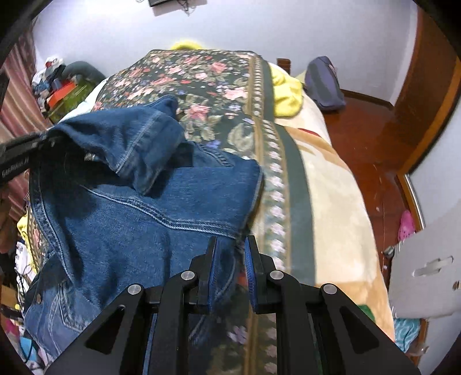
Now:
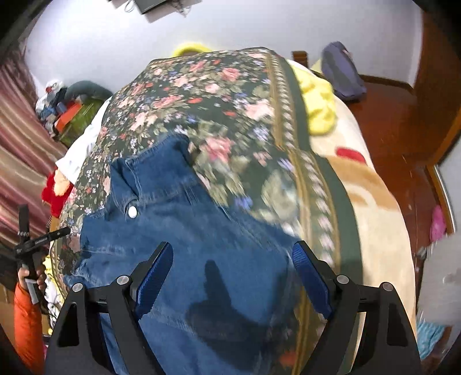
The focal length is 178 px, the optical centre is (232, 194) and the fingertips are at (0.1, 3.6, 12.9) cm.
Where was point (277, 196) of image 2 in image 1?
[239, 138]
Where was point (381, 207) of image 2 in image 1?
[328, 161]
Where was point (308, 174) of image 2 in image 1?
[265, 128]
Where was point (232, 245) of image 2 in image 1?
[200, 165]
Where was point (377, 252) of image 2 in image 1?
[323, 186]
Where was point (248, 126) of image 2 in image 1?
[225, 103]
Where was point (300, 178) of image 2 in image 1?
[258, 128]
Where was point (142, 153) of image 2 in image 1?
[137, 107]
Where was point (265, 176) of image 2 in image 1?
[231, 126]
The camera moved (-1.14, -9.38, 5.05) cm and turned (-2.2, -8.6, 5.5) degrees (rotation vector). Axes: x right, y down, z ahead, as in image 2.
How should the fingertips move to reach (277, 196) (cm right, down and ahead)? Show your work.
In image 1: (239, 138)
Lens distortion: small
Corrected for the turn = (239, 138) rotated by (2.2, 8.6, -5.5) degrees = (260, 128)
Disparity in y = 128 - 196 = -68 px
Pixels from centre = 128 - 194 = -66 px
Depth = (focal length · move down - pixels from centre · move ahead) / disparity = (178 · (-9.38) - (-66) · 5.05) / (-68) = (-1669.64 - (-333.3)) / (-68) = -1336.34 / (-68) = 19.7 cm
Right of the camera ≈ 5.2 cm
Down from the camera ≈ 0.1 cm
Offset = (right, down, depth) - fingertips = (5.2, 0.1, 19.7) - (0.1, 3.6, 12.9) = (5.1, -3.5, 6.8) cm
Between the fingers? no
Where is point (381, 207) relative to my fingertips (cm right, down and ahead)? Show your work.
In image 1: (328, 161)
Lens distortion: too large to triangulate
Depth ≈ 16.8 cm
Right of the camera ≈ 19.1 cm
Down from the camera ≈ 1.7 cm
Offset = (right, down, depth) - fingertips = (19.1, 1.7, 16.8) - (0.1, 3.6, 12.9) = (19.0, -1.9, 3.9) cm
Between the fingers? no
